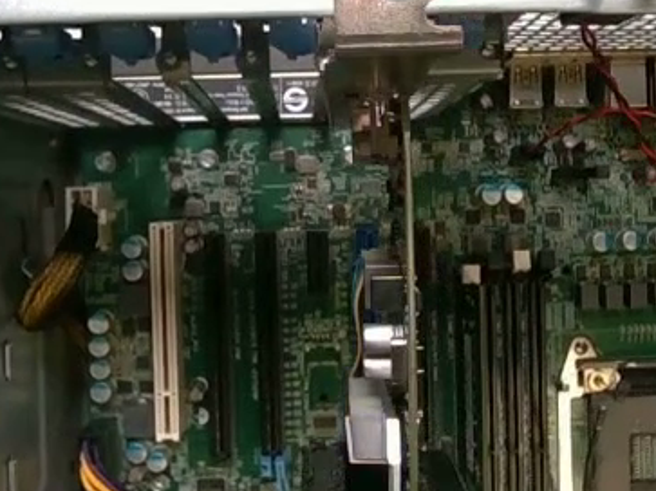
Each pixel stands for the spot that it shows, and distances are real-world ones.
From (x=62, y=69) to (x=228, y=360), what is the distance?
0.147 m

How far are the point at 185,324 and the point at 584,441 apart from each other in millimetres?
172

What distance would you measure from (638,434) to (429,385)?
9.0 cm

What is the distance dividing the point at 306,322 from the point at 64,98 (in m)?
0.137

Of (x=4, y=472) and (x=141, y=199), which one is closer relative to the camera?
(x=4, y=472)

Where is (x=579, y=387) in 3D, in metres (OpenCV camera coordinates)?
(0.104, 0.058, 0.298)

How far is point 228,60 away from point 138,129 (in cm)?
11.4

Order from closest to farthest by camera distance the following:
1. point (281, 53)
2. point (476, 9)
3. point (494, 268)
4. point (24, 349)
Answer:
point (476, 9)
point (281, 53)
point (24, 349)
point (494, 268)

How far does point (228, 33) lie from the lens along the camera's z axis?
0.545 feet

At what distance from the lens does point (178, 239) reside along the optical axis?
282 millimetres

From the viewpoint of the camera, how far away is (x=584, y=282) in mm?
297

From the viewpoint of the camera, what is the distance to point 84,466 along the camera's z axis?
0.862ft

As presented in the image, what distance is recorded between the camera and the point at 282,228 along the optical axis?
0.957ft

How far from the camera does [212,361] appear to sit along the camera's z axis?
0.292m

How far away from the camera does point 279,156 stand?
0.290 metres

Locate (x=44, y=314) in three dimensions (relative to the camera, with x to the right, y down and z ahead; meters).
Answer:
(-0.090, 0.022, 0.226)

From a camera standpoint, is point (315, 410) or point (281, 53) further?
point (315, 410)

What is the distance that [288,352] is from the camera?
29.4 centimetres

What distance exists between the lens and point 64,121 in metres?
0.250

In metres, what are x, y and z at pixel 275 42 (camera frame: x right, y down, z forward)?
(-0.013, -0.049, 0.169)

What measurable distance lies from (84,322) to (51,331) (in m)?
0.017

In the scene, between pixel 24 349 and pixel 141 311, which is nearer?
pixel 24 349

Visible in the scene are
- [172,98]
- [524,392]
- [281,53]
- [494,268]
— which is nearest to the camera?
[281,53]
